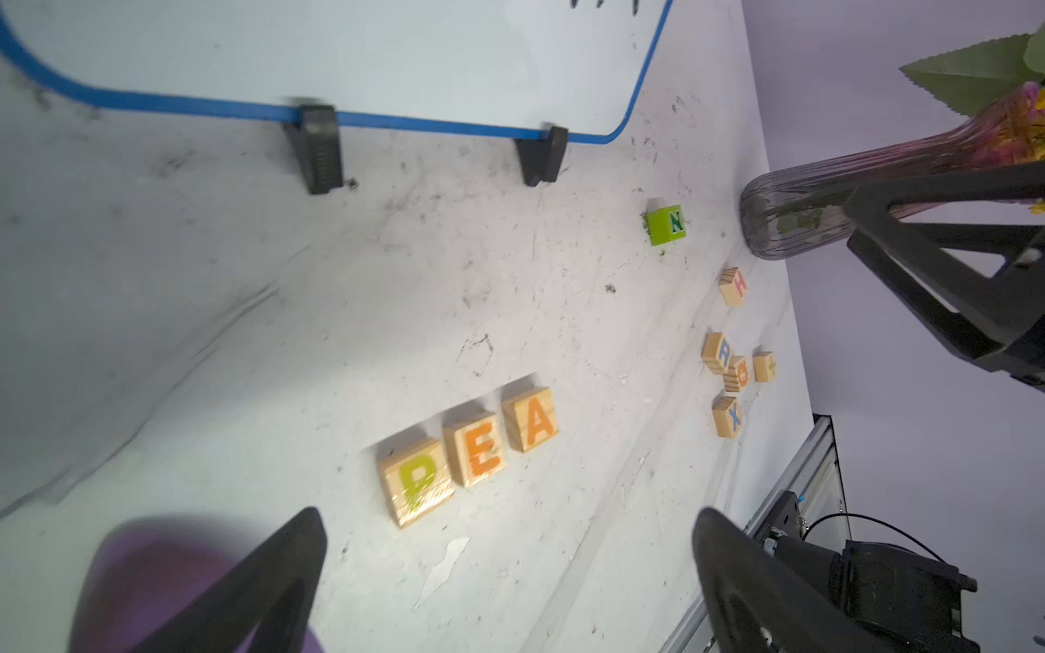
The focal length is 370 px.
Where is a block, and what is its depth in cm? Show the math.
Location: (531, 422)
Edge pixels: (523, 393), (545, 442)
Size in the image = √((545 − 523)² + (442 − 393)²) = 54 px
Physical size ≈ 3.3 cm
Depth = focal length × physical size / size in the image = 370 × 3.3 / 54 = 22.6 cm
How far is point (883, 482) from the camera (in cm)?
58.4
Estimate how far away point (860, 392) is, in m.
0.57
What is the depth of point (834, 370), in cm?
59.1
